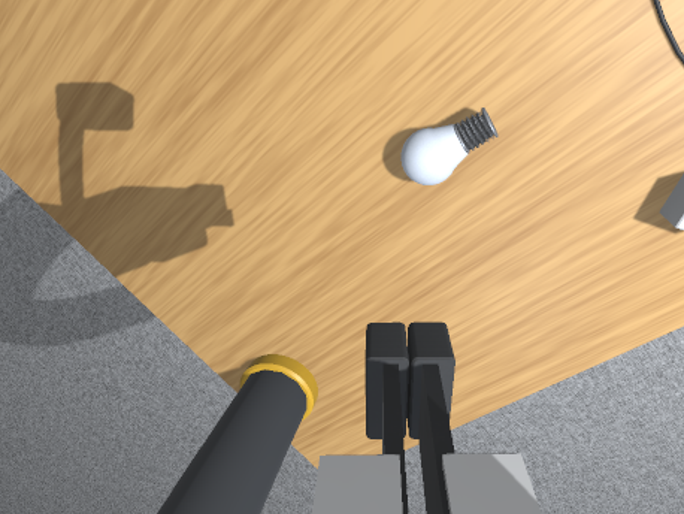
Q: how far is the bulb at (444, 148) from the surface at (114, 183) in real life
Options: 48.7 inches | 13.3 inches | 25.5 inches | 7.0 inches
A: 13.3 inches
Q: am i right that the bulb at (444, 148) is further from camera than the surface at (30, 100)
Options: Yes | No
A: No
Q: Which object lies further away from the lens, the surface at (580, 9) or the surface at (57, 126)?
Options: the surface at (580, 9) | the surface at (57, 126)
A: the surface at (57, 126)
